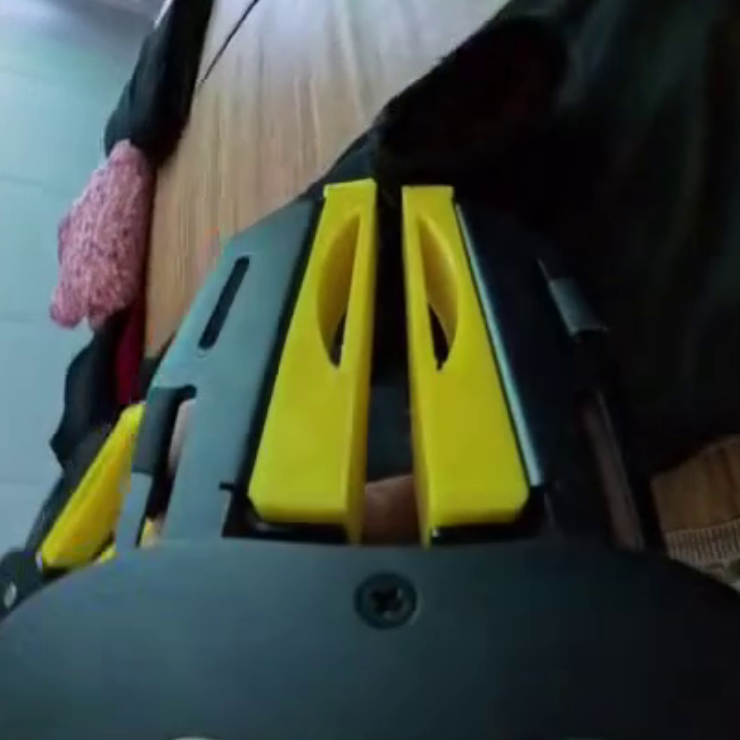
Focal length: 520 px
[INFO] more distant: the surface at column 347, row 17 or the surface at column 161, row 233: surface at column 161, row 233
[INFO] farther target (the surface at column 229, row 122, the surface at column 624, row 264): surface at column 229, row 122
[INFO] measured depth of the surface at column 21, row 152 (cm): 203.5
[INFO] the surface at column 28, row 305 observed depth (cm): 201.1
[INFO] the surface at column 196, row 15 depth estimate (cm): 107.0
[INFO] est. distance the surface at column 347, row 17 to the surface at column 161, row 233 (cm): 81.4
